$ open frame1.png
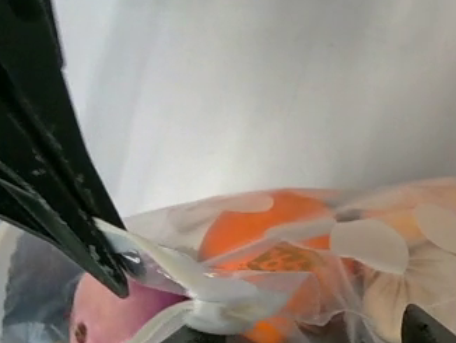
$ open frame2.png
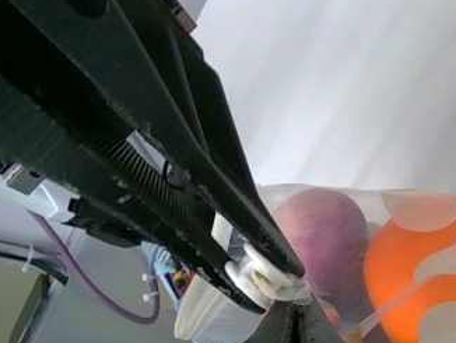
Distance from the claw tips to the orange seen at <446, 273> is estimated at 0.07 metres.
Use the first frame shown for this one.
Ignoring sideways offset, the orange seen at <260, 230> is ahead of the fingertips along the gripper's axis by 0.05 metres.
